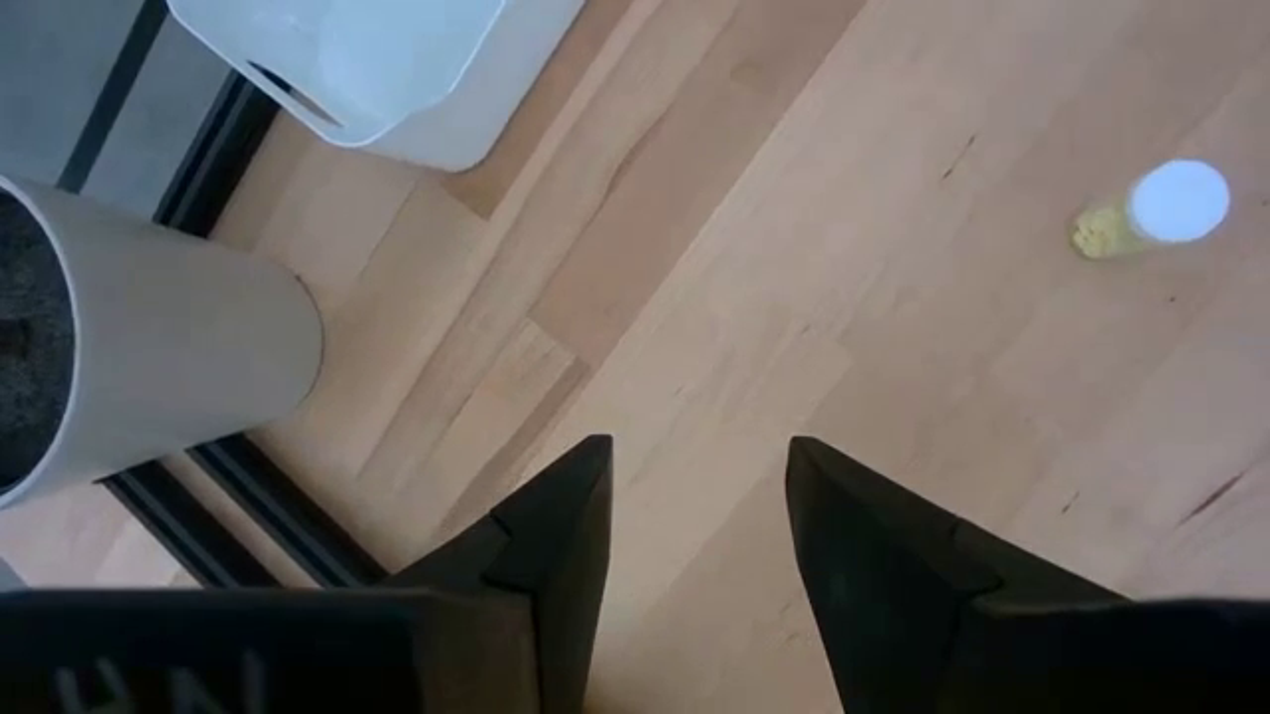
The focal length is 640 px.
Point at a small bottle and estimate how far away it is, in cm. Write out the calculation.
Location: (1175, 209)
Edges: (1141, 176), (1158, 246)
Span in pixels = sqrt((1158 - 1141)**2 + (246 - 176)**2) = 72 px
Real span ~ 2.4 cm
Depth = focal length * real span / span in pixels = 640 * 2.4 / 72 = 21.3 cm
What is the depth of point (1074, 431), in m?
0.27
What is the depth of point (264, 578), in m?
0.37
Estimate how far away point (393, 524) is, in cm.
35.5
